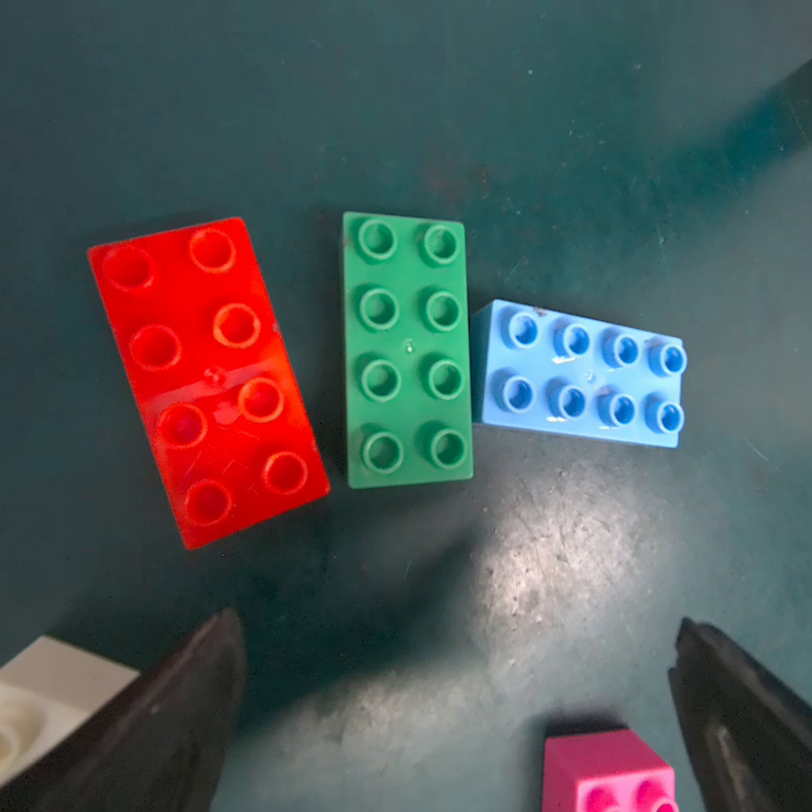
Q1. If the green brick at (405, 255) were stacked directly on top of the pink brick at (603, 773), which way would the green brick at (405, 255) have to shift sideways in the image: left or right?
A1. right

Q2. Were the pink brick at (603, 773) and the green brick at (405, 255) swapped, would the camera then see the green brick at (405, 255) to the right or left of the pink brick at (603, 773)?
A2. right

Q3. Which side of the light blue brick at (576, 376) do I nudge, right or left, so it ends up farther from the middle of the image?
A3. left

